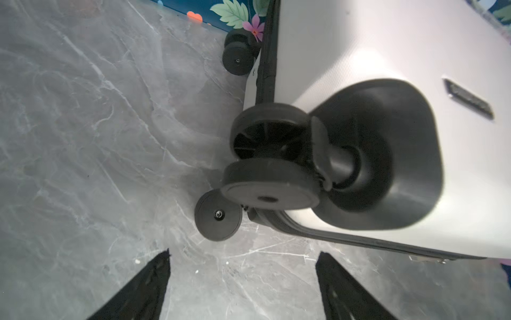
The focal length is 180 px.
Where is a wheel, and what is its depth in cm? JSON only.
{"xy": [219, 215], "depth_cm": 21.9}
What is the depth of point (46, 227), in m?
0.191
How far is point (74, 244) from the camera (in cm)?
19.5
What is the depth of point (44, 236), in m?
0.189
